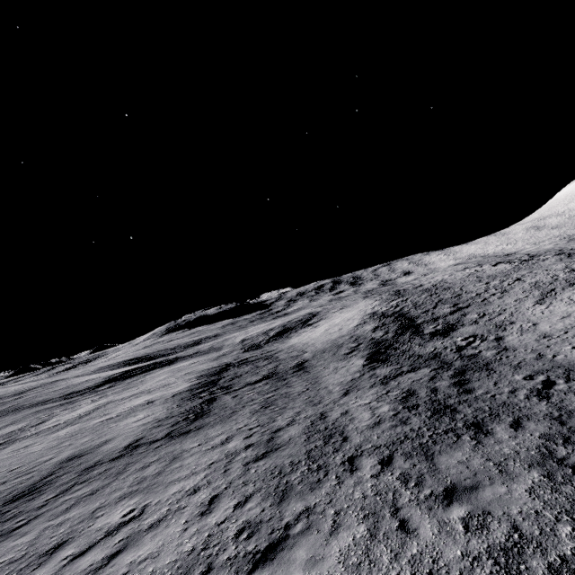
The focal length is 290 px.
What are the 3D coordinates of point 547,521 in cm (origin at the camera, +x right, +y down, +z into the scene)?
(477, 429, 527)

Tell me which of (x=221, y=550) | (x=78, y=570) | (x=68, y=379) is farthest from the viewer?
(x=68, y=379)

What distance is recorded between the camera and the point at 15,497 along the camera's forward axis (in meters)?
11.3

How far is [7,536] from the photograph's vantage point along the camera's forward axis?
877cm

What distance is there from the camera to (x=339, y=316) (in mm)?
42219

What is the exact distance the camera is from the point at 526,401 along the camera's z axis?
9.95 m

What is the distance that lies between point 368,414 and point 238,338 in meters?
40.7

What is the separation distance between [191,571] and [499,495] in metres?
6.61

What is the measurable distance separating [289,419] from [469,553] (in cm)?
848

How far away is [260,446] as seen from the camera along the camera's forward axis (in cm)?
1066

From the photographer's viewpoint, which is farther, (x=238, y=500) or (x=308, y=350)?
(x=308, y=350)

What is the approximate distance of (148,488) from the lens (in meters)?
9.61

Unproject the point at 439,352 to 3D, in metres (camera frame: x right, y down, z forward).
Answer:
(9.48, 4.05, 17.89)

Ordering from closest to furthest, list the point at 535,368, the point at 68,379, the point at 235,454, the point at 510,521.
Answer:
the point at 510,521
the point at 235,454
the point at 535,368
the point at 68,379

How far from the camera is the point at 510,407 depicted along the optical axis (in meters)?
9.75

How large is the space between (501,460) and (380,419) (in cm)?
418

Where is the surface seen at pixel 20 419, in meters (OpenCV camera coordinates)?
(-24.97, 12.30, 26.86)

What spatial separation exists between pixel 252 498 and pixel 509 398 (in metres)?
9.52

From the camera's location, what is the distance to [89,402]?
86.9 feet

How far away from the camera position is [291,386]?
17688mm

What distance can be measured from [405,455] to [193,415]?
11.9 metres

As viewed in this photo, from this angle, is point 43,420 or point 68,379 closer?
point 43,420

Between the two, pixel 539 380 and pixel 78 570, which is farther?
pixel 539 380
